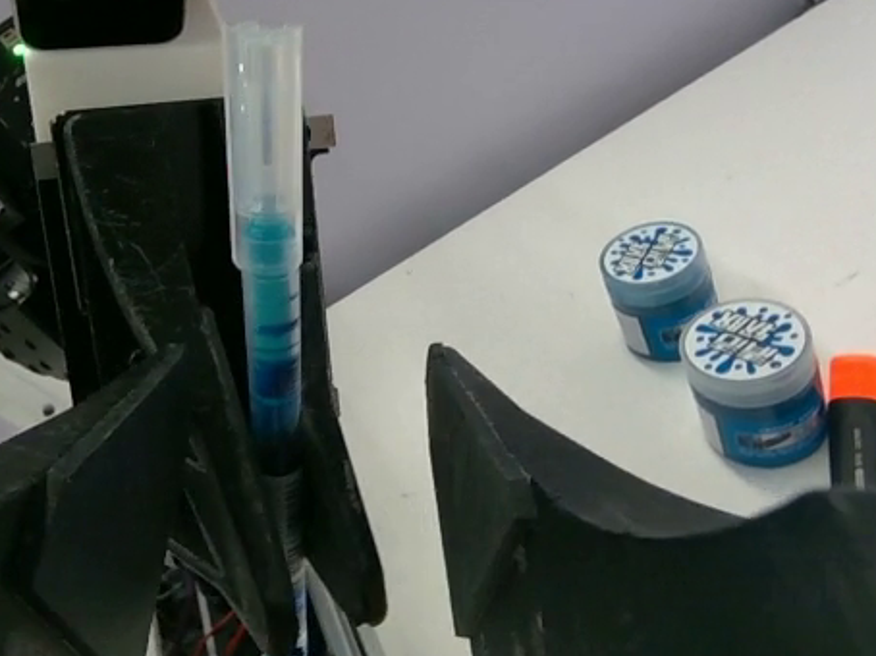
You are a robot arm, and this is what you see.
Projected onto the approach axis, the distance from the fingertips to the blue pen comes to 0.6 inches.
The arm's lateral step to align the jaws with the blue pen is 0.2 inches to the left.
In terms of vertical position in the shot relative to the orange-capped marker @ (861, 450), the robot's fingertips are further up.
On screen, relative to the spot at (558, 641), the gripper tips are higher.
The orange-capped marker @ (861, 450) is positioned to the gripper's right.
